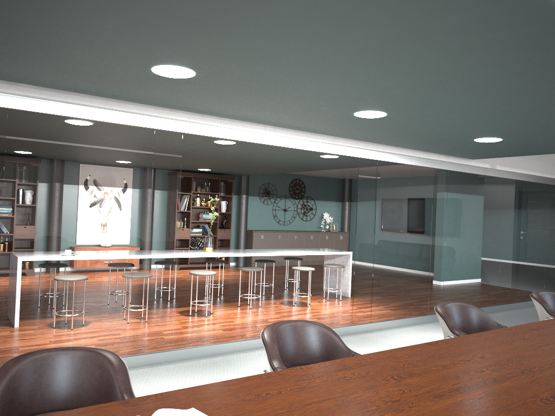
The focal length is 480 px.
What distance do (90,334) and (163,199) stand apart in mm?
1155

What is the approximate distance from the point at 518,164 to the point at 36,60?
6.31 meters

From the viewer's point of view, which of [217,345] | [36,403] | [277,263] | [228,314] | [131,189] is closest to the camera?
[36,403]

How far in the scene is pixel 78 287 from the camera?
3504mm

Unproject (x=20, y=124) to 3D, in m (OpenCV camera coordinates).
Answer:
(-1.75, -0.57, 3.27)

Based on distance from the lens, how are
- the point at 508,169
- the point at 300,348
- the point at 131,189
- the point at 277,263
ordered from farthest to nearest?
the point at 277,263
the point at 508,169
the point at 131,189
the point at 300,348

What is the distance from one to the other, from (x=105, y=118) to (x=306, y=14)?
2.21 metres

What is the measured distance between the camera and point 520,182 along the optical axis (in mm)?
6995

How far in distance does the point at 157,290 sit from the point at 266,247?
7.19 meters

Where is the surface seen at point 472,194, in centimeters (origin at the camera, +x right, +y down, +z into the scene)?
(256, -17, 631)

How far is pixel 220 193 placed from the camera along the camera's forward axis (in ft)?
33.8

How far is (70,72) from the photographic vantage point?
2.85m

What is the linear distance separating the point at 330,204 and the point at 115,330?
9.43 metres

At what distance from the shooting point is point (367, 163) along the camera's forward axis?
17.1ft

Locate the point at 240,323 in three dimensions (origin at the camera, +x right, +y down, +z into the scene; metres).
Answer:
(-0.42, 1.29, 5.38)

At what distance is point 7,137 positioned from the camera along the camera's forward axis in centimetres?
323

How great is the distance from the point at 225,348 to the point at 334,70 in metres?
2.66

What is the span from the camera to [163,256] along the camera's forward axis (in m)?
3.89

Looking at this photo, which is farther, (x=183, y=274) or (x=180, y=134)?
(x=183, y=274)

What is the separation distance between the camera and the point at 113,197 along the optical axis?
3638mm

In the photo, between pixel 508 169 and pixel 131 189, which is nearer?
pixel 131 189

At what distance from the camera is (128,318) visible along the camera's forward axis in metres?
3.72
